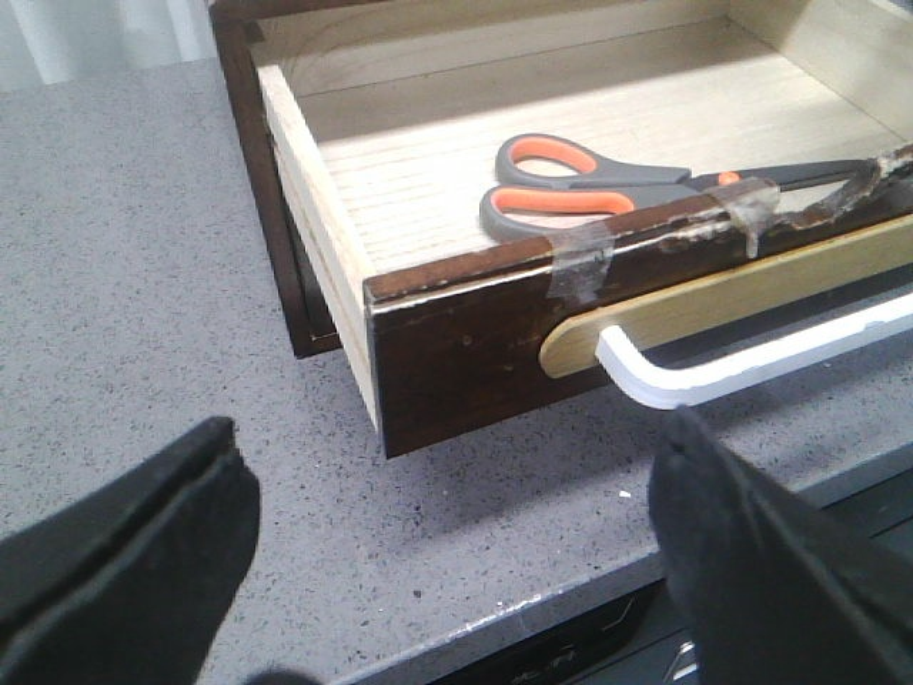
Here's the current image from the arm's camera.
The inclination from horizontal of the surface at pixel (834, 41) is 77 deg.
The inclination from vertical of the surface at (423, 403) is 1 deg.
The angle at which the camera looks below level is 47 deg.
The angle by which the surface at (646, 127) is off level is 2 deg.
